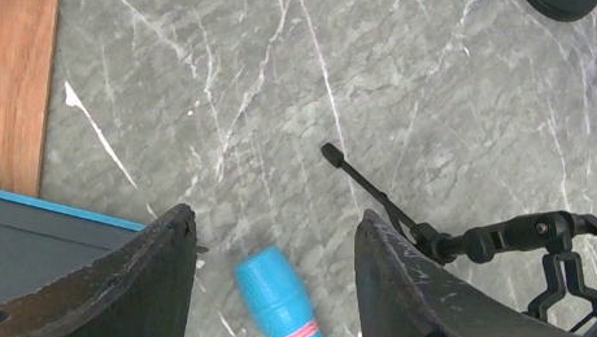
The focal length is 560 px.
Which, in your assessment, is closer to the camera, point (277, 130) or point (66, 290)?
point (66, 290)

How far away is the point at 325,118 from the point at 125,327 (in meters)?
0.413

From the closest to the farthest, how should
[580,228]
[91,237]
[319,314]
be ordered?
[580,228] < [91,237] < [319,314]

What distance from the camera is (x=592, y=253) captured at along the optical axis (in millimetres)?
542

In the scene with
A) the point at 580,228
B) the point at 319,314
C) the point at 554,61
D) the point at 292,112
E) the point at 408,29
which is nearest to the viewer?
the point at 580,228

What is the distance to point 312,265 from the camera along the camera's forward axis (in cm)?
45.8

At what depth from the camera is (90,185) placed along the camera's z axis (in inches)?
16.65

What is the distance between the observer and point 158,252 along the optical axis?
0.107 meters

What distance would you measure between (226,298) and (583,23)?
483 mm

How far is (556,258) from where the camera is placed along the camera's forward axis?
0.301m

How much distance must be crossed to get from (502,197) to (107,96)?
36.3 centimetres

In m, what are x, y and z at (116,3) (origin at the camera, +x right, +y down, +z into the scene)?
(-0.151, -0.137, 0.460)

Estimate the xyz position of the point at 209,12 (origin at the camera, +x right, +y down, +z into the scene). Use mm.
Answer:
(-77, -136, 482)

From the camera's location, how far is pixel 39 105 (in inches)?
16.19

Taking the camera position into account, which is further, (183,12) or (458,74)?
(458,74)

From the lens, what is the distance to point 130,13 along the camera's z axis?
1.514ft

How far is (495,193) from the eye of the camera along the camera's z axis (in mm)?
524

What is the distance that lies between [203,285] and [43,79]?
19.6 centimetres

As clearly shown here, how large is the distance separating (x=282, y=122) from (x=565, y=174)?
11.48 inches

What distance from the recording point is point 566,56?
0.589 m

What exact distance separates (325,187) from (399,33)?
0.173m

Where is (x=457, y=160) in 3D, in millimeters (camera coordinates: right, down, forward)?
(148, -8, 520)

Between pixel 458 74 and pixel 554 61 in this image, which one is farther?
pixel 554 61
